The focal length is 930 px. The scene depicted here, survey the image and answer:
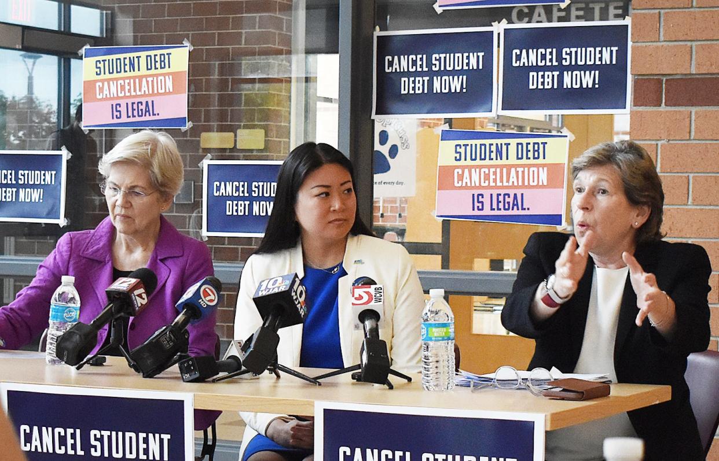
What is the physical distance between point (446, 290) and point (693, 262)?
1489mm

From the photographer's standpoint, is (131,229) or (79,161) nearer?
(131,229)

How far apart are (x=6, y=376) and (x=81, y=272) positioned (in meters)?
0.73

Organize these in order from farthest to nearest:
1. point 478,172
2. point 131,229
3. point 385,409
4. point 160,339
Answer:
point 478,172
point 131,229
point 160,339
point 385,409

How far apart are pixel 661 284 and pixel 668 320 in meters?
0.18

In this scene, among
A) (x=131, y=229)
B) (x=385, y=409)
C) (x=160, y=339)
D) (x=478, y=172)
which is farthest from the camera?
(x=478, y=172)

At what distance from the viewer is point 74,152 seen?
15.5 ft

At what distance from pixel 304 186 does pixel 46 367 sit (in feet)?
3.21

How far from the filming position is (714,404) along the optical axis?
8.68 feet

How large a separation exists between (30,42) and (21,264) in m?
1.13

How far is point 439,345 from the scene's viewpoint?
2.35 meters

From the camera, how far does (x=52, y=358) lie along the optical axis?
2771 mm

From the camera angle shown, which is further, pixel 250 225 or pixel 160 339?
pixel 250 225

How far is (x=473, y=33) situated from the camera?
13.3 feet

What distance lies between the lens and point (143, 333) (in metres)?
3.06

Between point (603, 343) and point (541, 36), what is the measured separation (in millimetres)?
1693

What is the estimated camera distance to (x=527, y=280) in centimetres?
284

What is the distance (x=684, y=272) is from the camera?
2693 millimetres

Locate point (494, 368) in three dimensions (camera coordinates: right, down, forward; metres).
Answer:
(0.59, 0.60, 4.07)

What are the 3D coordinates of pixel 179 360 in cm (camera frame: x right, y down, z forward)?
(-49, 35, 251)

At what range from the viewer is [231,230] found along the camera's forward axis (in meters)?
4.42

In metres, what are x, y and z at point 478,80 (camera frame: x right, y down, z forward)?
(0.52, -0.65, 4.05)

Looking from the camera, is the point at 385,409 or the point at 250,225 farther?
the point at 250,225
